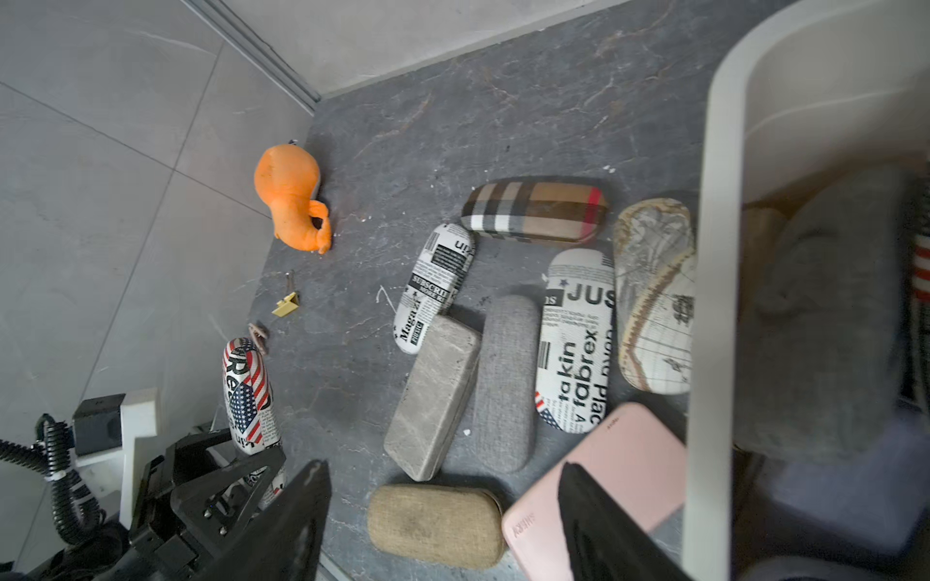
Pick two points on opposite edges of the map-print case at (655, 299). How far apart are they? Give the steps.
Real span ≈ 15.8 cm
Edges: (652, 198), (659, 393)
Span in the image = sqrt((659 - 652)^2 + (393 - 198)^2) = 195 px
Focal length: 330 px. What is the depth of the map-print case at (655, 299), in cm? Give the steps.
Distance from the camera = focal length * real span / span in the image = 330 * 15.8 / 195 = 26.7 cm
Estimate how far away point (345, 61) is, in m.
0.654
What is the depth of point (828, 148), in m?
0.190
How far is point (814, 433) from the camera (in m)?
0.138
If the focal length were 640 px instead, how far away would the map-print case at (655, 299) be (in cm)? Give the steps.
Distance from the camera = focal length * real span / span in the image = 640 * 15.8 / 195 = 51.9 cm
